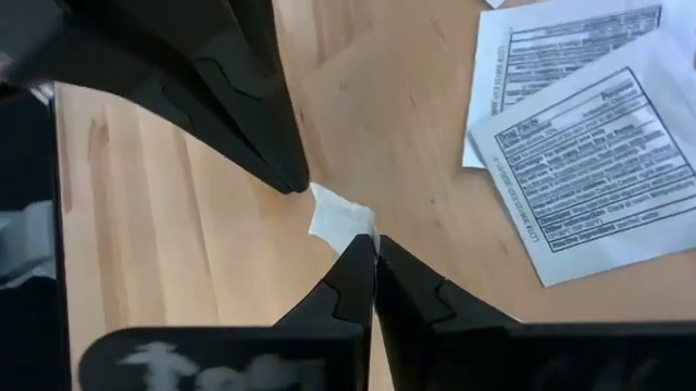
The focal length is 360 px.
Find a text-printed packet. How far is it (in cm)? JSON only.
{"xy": [588, 148], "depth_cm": 9.1}
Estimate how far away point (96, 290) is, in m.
0.253
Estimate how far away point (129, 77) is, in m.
0.094
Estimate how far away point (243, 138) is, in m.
0.110
